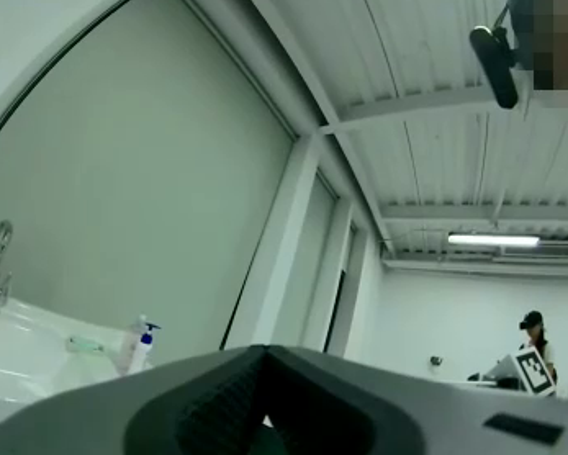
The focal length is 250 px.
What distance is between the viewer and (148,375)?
68mm

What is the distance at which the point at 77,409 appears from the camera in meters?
0.043

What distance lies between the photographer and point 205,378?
7.2cm

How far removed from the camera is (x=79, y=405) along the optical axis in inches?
1.75

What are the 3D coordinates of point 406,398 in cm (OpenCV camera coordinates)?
(3.6, 5.0, 6.0)

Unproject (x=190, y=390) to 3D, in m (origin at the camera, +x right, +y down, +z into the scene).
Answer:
(-0.028, 0.050, 0.064)

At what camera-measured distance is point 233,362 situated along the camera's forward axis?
8.8 centimetres

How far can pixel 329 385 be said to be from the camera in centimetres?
7.0

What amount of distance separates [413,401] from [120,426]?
0.255 feet

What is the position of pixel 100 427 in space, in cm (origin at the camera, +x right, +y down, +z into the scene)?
(-4.2, 4.8, 4.0)

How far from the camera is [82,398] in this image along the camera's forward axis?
0.047 m

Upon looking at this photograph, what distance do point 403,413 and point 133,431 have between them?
2.69 inches

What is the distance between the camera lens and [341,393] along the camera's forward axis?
2.57 inches

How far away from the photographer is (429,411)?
53mm
